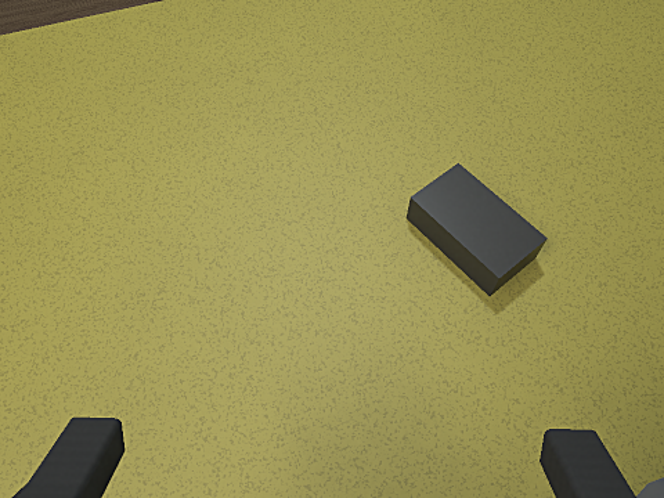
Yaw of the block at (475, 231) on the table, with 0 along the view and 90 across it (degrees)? 40 degrees.
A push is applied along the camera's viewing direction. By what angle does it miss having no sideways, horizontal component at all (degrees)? 30 degrees.
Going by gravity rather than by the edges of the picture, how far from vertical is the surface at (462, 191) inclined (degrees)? 90 degrees.
